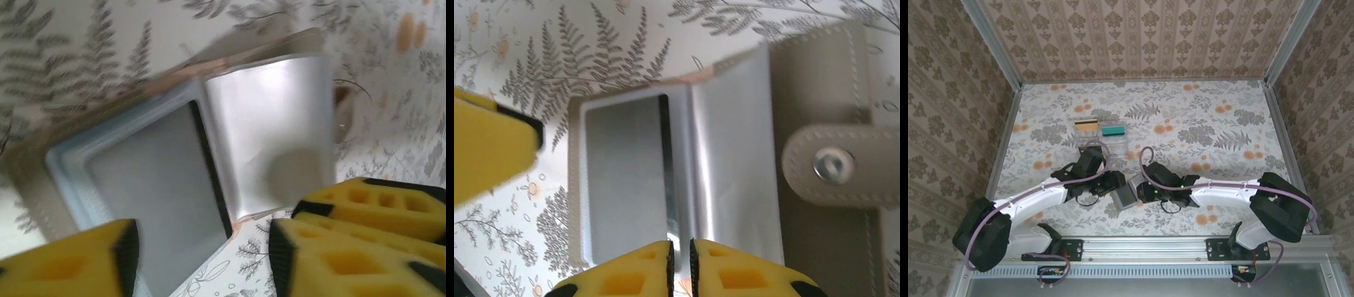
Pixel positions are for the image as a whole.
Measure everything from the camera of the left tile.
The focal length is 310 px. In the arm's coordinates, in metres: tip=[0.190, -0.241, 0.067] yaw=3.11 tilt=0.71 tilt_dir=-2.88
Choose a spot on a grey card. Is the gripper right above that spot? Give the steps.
Grey card: pixel (156, 183)
Where the gripper would land: (136, 184)
Offset right in the picture ≈ 0.009 m
Offset up in the picture ≈ -0.003 m
Picture right, in the arm's axes = (cos(yaw), sin(yaw)) = (cos(3.11), sin(3.11)) = (-1.000, 0.032)
Picture up, in the arm's axes = (-sin(yaw), cos(yaw)) = (-0.032, -1.000)
Move = offset right * picture right + offset up * picture up = 0.009 * (-1.000, 0.032) + (-0.003) * (-0.032, -1.000) = (-0.009, 0.003) m
Goal = tip + move = (0.190, -0.241) + (-0.009, 0.003) = (0.181, -0.238) m
Distance to move = sqrt((-0.009)^2 + 0.003^2) = 0.009 m
Lined up (within 0.02 m)? 0.009 < 0.02, so yes
